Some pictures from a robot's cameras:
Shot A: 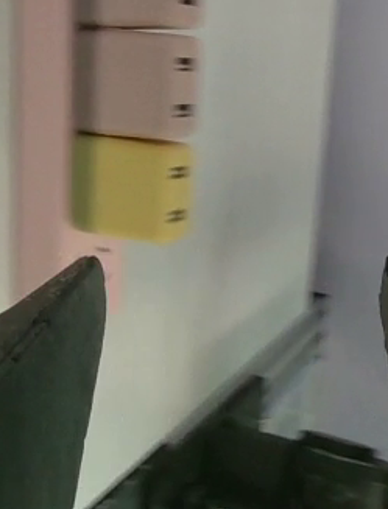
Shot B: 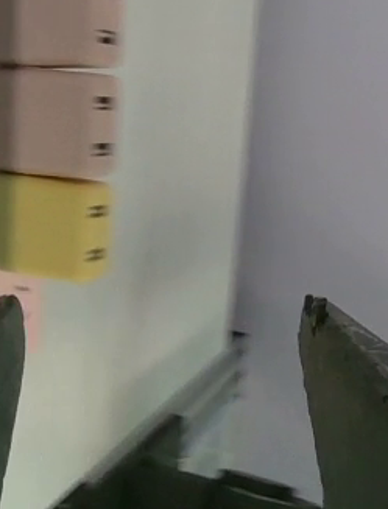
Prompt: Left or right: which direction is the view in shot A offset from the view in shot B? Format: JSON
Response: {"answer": "left"}

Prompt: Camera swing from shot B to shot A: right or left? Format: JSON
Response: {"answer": "left"}

